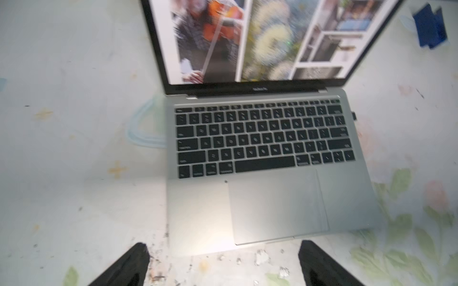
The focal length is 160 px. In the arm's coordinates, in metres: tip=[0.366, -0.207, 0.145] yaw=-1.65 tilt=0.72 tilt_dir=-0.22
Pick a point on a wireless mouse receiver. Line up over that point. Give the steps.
Wireless mouse receiver: at (355, 116)
Spot straight below the gripper: (212, 216)
Offset right in the image ≈ 0.247 m
Offset up in the image ≈ 0.152 m
Image right, in the arm's axes = (cos(yaw), sin(yaw)) = (cos(-1.65), sin(-1.65)) = (-0.079, -0.997)
Image up, in the arm's axes = (-sin(yaw), cos(yaw)) = (0.997, -0.079)
Move = offset right × image right + offset up × image up = 0.247 × (-0.079, -0.997) + 0.152 × (0.997, -0.079) = (0.132, -0.258) m
New position = tip + move = (0.366, -0.207) + (0.132, -0.258) = (0.498, -0.465) m
Distance to move = √(0.132² + (-0.258)²) = 0.290 m
Lined up before moving (within 0.02 m)? 0.290 ≥ 0.02, so no
